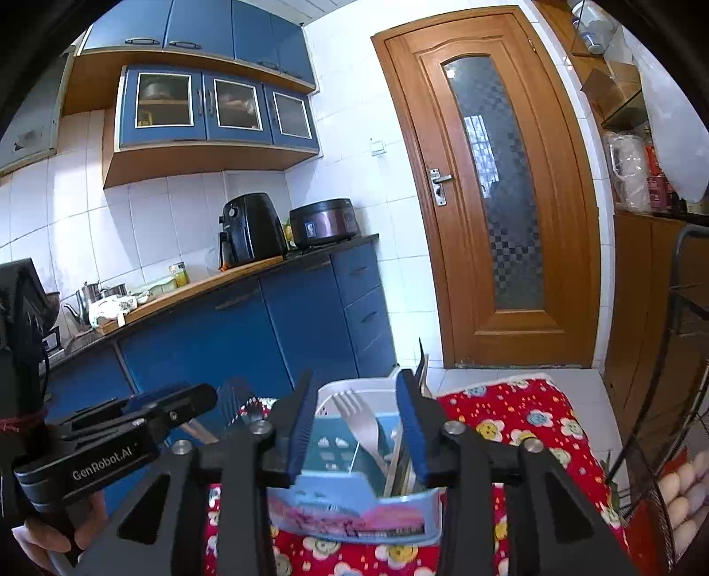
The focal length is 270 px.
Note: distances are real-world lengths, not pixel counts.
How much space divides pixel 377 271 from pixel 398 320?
0.306 meters

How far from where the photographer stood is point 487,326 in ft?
4.179

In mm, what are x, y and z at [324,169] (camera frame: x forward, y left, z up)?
(1406, 177, 789)

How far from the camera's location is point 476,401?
0.357m

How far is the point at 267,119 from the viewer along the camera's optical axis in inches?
39.93

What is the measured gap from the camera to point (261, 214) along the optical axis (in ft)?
3.248

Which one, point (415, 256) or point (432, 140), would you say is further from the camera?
point (415, 256)

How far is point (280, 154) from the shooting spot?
3.939ft

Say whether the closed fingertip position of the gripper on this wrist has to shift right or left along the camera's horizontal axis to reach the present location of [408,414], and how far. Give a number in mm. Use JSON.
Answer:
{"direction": "right", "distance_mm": 19}

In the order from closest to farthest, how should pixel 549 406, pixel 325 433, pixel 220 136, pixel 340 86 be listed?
1. pixel 325 433
2. pixel 549 406
3. pixel 220 136
4. pixel 340 86

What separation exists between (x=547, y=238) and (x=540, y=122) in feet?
1.795

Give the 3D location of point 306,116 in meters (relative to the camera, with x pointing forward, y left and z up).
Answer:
(1.247, 0.277, 1.084)

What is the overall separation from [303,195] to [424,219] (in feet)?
2.479

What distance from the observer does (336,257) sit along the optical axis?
112.9 cm

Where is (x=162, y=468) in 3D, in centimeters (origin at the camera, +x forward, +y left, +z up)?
(5.5, 5.7, -4.8)

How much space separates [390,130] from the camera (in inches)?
45.33

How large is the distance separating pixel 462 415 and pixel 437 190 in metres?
1.103

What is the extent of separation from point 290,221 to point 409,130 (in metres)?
0.748

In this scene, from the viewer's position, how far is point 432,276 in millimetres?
1327

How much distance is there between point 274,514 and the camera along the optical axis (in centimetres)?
20.6

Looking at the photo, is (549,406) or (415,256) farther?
(415,256)

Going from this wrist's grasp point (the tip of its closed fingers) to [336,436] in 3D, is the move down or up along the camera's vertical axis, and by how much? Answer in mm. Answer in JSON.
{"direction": "down", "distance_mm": 80}

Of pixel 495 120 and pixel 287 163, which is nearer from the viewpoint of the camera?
pixel 495 120

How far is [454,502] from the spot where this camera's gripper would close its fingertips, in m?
0.081

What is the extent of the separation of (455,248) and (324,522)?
1249mm

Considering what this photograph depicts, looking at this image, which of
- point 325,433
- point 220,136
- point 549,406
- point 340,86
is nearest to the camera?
point 325,433

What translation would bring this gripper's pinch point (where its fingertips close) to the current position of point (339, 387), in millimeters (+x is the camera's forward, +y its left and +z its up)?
(245, 24, -76)
